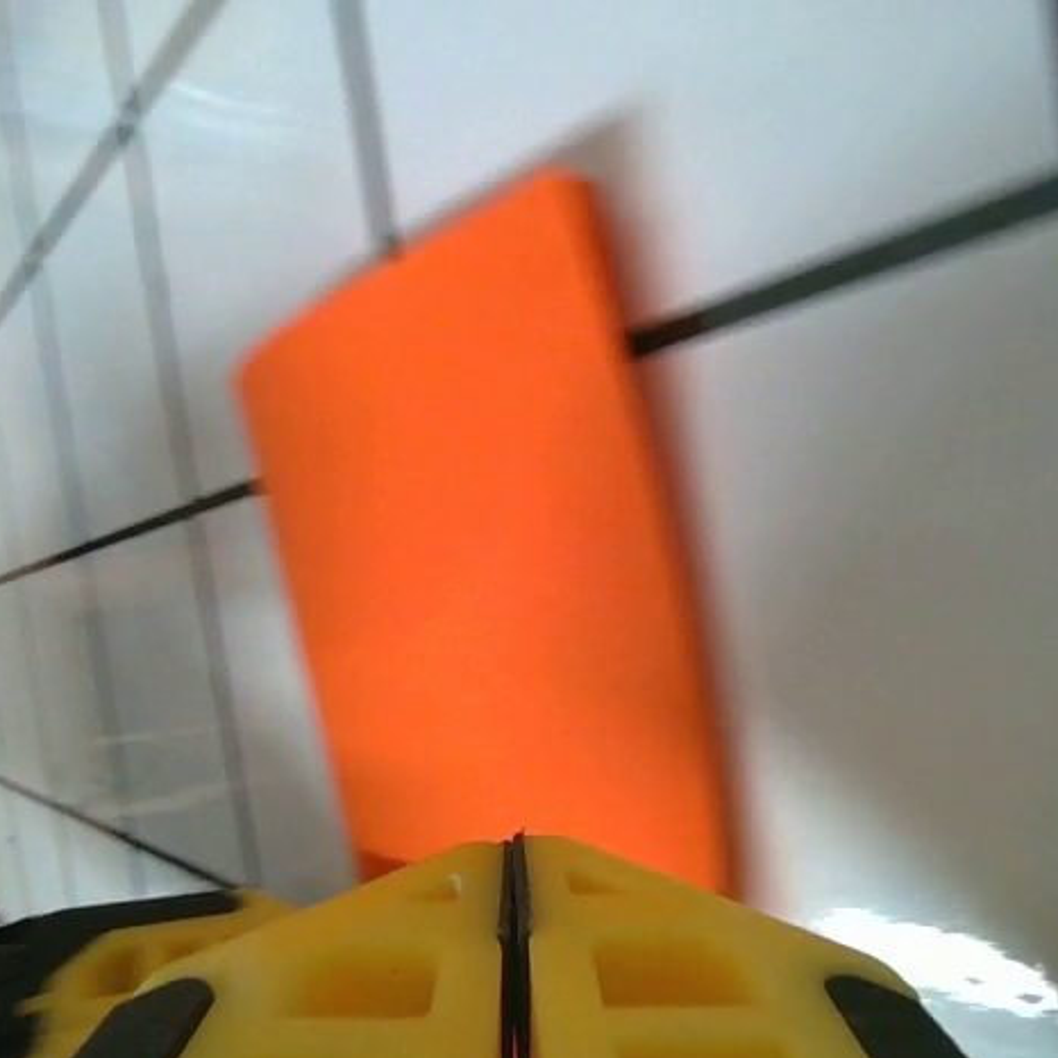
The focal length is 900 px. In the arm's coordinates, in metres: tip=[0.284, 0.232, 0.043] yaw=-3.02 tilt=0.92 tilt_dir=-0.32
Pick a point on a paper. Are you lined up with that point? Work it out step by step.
Paper: pixel (475, 523)
Going straight down, the gripper lands at: (704, 806)
Offset right in the image ≈ -0.040 m
Offset up in the image ≈ 0.033 m
Image right, in the arm's axes = (cos(yaw), sin(yaw)) = (cos(-3.02), sin(-3.02)) = (-0.993, -0.121)
Image up, in the arm's axes = (-sin(yaw), cos(yaw)) = (0.121, -0.993)
Move = offset right × image right + offset up × image up = -0.040 × (-0.993, -0.121) + 0.033 × (0.121, -0.993) = (0.044, -0.028) m
New position = tip + move = (0.284, 0.232) + (0.044, -0.028) = (0.328, 0.204) m
Length of the move = √(0.044² + (-0.028)²) = 0.052 m
Lined up (within 0.02 m)? 0.052 ≥ 0.02, so no
